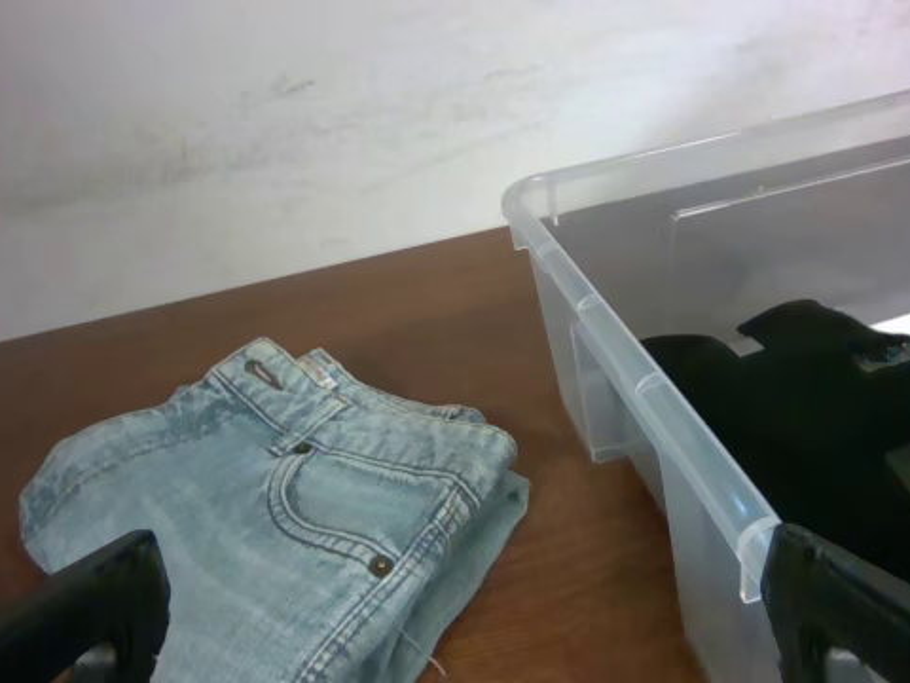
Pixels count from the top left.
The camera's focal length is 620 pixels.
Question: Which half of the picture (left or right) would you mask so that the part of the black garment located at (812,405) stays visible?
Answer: Left.

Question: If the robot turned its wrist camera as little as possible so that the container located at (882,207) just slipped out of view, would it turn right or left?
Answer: Left.

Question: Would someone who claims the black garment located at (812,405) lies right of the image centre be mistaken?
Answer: No.

